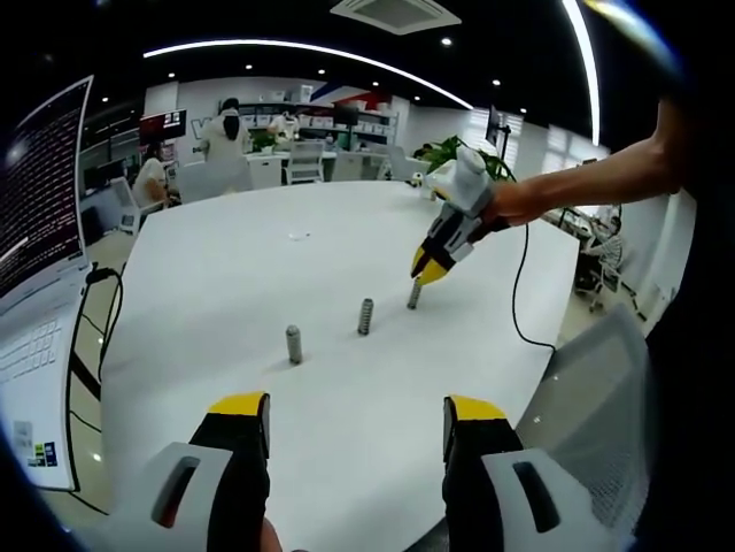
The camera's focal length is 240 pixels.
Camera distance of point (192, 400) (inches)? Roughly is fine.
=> 8 inches
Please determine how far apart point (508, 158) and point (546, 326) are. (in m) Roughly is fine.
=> 5.84 metres
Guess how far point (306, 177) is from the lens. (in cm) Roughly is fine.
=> 293 centimetres
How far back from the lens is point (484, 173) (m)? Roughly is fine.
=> 0.25 metres
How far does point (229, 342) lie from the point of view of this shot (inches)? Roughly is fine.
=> 12 inches
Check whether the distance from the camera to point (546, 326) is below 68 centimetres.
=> Yes
